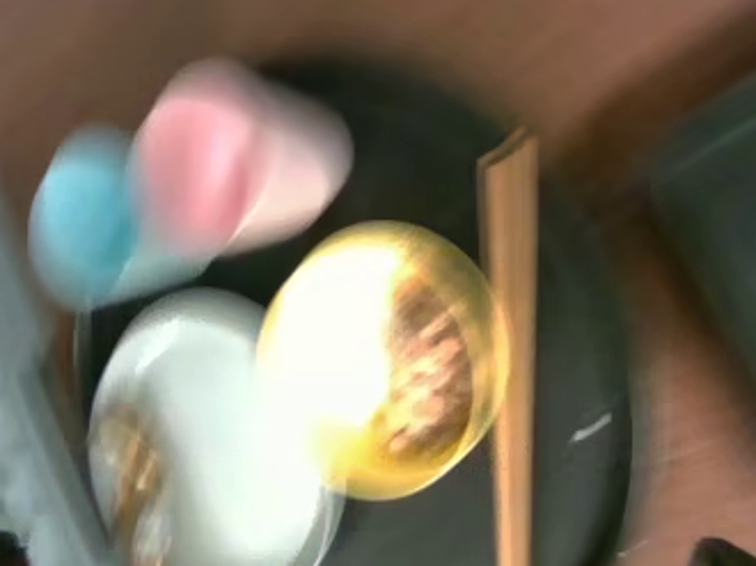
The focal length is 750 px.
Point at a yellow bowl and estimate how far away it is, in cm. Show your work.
Pixel: (328, 367)
Edge pixels: (316, 249), (459, 460)
Span in pixels = sqrt((459 - 316)**2 + (460 - 249)**2) = 255 px
Physical span ~ 12.0 cm
Depth = focal length * physical span / span in pixels = 750 * 12.0 / 255 = 35.3 cm
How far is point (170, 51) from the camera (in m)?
0.46
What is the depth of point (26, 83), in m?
0.53
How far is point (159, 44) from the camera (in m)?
0.46
